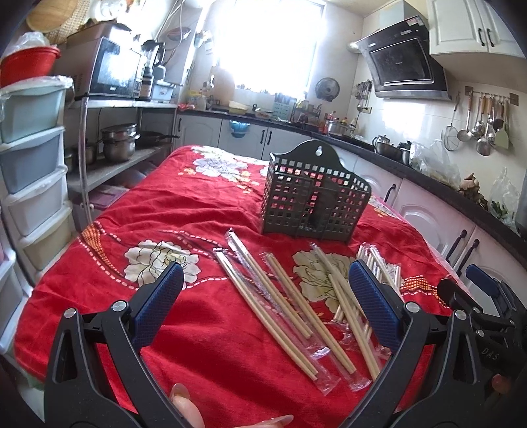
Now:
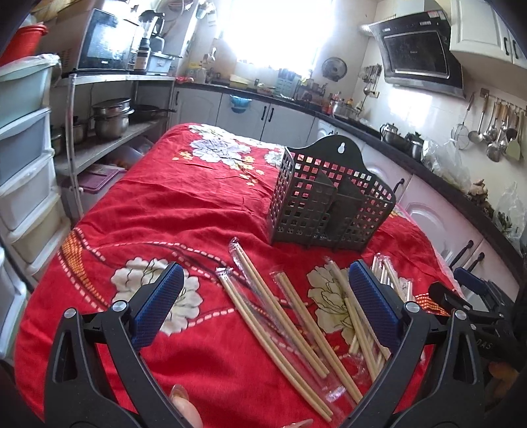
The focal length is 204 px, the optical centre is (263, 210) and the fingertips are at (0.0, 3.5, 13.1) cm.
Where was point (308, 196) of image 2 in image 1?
[289, 189]
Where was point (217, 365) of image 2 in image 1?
[207, 314]
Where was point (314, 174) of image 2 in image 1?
[297, 175]
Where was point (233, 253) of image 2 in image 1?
[228, 239]
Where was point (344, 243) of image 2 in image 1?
[329, 233]
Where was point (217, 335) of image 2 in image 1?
[209, 293]
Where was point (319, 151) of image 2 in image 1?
[299, 154]
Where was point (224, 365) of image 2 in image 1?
[213, 314]
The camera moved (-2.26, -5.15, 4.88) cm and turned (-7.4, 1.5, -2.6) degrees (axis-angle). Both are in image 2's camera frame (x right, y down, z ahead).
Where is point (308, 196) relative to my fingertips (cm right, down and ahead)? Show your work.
Same point in image 1: (289, 189)
Lens distortion: small
Corrected for the turn = (289, 189) rotated by (7.4, -1.5, 2.6) degrees = (286, 163)
Disparity in y = 163 − 196 = -33 px
Pixels from centre = 163 − 210 = -47 px
Depth = (focal length × move down − pixels from centre × move ahead) ÷ disparity = (204 × (-5.15) − (-47) × 4.88) ÷ (-33) = (-1050.6 − (-229.36)) ÷ (-33) = -821.24 ÷ (-33) = 24.9 cm
Right of the camera ≈ 5.7 cm
Down from the camera ≈ -1.7 cm
Offset = (right, down, depth) − fingertips = (5.7, -1.7, 24.9) − (0.0, 3.5, 13.1) = (5.7, -5.2, 11.8) cm
If I closed now, would that point be between the fingertips? no
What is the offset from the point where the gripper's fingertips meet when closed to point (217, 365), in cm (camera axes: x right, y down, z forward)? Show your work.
Same point in image 1: (207, 314)
Lens distortion: too large to triangulate
Depth ≈ 12.3 cm
Right of the camera ≈ -3.6 cm
Down from the camera ≈ 12.2 cm
Offset = (right, down, depth) − fingertips = (-3.6, 12.2, 12.3) − (0.0, 3.5, 13.1) = (-3.6, 8.7, -0.8) cm
If I closed now, would that point be between the fingertips? no
